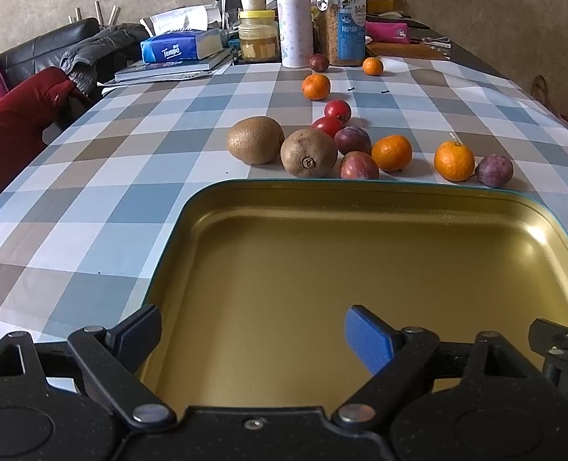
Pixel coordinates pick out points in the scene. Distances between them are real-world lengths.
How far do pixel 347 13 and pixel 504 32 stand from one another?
150.3 centimetres

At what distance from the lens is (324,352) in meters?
0.198

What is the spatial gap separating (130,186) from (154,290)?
189mm

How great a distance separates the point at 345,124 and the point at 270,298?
0.276 meters

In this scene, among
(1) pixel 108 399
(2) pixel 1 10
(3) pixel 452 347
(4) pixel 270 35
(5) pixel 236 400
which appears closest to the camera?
(1) pixel 108 399

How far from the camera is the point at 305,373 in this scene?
18.9cm

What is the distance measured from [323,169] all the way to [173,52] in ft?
1.828

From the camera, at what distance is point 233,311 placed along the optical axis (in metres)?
0.221

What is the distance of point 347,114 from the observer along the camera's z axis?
40.6cm

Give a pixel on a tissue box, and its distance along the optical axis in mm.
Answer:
(178, 46), 650 mm

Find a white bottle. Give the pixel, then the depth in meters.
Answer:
[294,34], 0.581 meters

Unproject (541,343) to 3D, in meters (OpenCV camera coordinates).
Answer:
(0.143, 0.061, 0.147)

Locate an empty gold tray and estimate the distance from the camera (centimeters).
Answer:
[347,252], 25.5 centimeters

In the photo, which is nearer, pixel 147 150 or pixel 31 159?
pixel 147 150

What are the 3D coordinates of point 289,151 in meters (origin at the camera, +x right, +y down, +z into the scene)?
(0.005, -0.071, 0.309)

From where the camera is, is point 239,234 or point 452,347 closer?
point 452,347

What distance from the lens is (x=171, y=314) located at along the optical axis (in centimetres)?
21.2

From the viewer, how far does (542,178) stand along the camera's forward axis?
0.325 meters

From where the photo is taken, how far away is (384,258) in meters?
0.249

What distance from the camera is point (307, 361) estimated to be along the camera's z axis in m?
0.194
